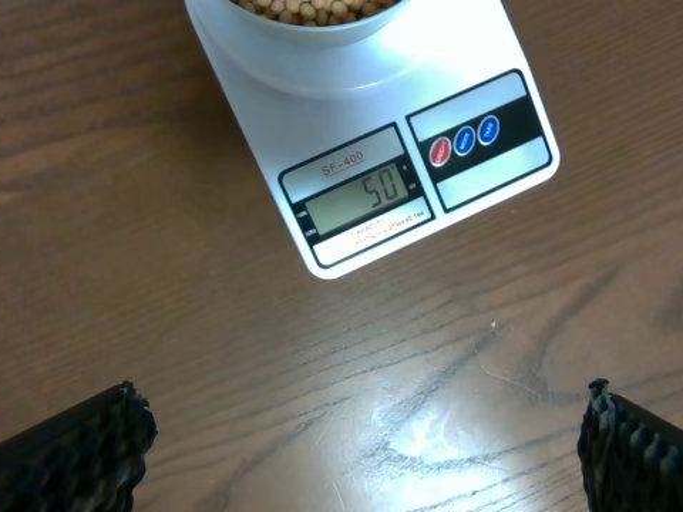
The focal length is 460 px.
What's the distance to the scale seen at <336, 128> from the camera position? Round it. Write numbers in words.
Answer:
twenty-four centimetres
camera to the point at <59, 376> distance pls
Round it. Write numbers in words.
Answer:
twenty-six centimetres
Of the point at <275, 70> and the point at <633, 381>, which sits deeper in the scene?
Answer:
the point at <633, 381>
I want to know how far the scale seen at <336, 128> is from the point at <59, 376>. Round it. Write numbers in words.
Answer:
twenty centimetres
Give the depth of the point at <69, 270> relative to the camera. Round it. Write numbers in words.
Answer:
twenty-six centimetres
